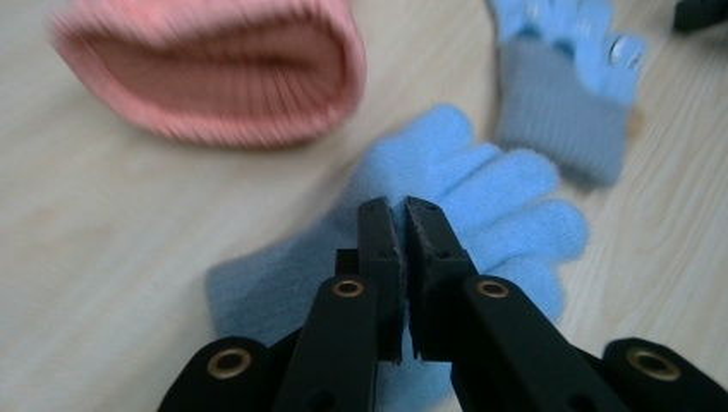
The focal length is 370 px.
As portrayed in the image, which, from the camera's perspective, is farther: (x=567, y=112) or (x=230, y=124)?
(x=567, y=112)

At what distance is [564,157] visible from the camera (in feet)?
0.512

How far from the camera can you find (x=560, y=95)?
167 millimetres

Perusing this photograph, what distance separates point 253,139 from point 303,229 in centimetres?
3.9

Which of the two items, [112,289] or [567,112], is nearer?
[112,289]

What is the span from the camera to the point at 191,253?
134mm

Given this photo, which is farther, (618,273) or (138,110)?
(618,273)

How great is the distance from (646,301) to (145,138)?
214mm

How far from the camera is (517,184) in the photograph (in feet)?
0.461

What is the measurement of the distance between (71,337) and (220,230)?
0.056 metres

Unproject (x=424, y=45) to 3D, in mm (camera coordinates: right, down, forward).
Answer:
(30, -80, 186)

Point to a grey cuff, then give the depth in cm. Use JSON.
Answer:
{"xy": [557, 112], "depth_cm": 16.2}

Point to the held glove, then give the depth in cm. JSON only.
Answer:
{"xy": [488, 196], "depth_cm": 13.6}

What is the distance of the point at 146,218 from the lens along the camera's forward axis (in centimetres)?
13.6

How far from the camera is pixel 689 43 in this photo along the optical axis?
0.705ft

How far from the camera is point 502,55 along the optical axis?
184 mm

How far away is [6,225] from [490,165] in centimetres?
17.6

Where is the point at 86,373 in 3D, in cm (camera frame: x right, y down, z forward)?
(-8.8, 5.3, 11.7)

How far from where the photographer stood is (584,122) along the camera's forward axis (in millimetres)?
163
